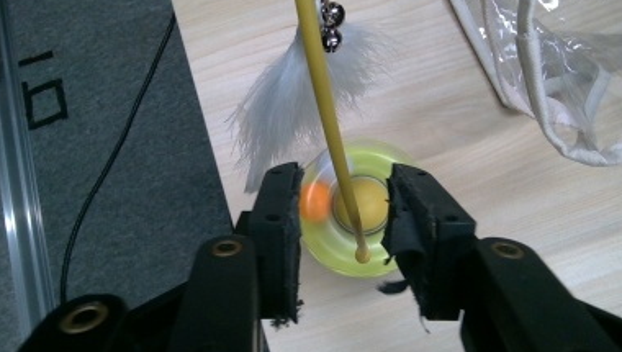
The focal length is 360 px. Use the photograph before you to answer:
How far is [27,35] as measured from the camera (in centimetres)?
101.3

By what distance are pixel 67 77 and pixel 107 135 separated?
0.209 meters

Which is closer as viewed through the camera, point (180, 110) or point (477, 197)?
point (477, 197)

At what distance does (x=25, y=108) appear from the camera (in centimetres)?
97.6

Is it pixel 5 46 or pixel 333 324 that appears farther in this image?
pixel 5 46

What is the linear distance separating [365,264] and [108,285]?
907 mm

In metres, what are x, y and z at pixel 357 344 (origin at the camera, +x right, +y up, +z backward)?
(0.034, -0.123, -0.258)

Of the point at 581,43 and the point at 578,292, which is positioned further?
the point at 581,43

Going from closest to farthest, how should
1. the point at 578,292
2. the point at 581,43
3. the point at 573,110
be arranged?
the point at 573,110 < the point at 578,292 < the point at 581,43

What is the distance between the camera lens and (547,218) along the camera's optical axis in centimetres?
26.6

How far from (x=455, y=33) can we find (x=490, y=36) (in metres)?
0.027

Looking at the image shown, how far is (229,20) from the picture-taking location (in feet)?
0.990

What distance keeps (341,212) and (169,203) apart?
0.811 m

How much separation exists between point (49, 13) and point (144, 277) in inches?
31.76

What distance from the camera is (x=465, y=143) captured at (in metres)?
0.277

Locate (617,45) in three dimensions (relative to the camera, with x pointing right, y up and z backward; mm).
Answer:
(249, 106, -284)

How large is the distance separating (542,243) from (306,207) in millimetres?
184

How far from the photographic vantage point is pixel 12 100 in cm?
97.8

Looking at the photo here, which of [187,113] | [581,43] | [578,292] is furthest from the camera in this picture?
[187,113]

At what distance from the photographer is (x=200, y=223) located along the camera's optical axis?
917 millimetres

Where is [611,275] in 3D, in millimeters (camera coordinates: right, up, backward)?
(222, -74, -258)

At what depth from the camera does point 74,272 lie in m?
0.912

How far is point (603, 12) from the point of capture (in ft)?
0.952
